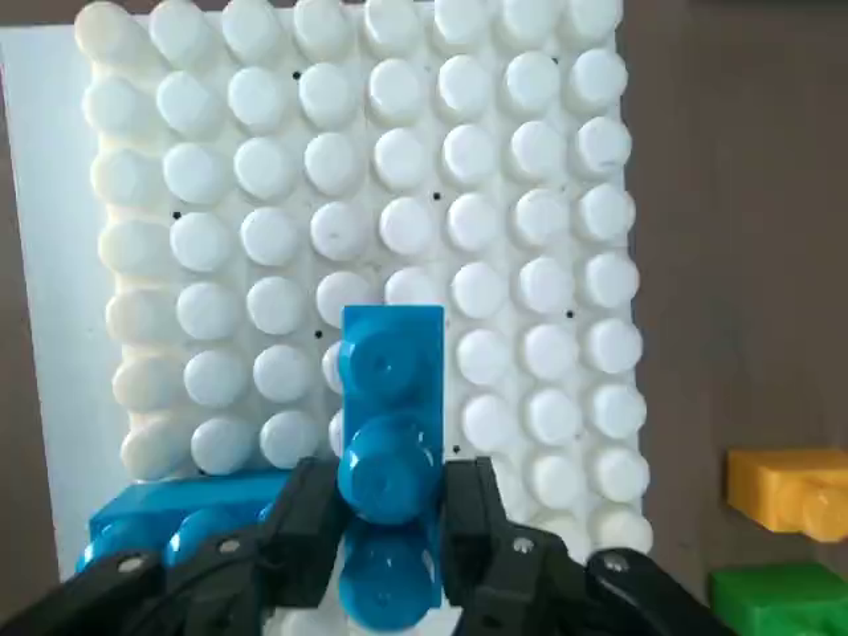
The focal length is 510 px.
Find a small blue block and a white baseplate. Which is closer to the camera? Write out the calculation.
Small blue block: at (390, 449), depth: about 12.0 cm
White baseplate: at (399, 171), depth: about 23.5 cm
Depths: 12.0 < 23.5
Closer: small blue block
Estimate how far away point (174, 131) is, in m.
0.234
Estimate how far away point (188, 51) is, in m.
0.231
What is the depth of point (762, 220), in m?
0.283
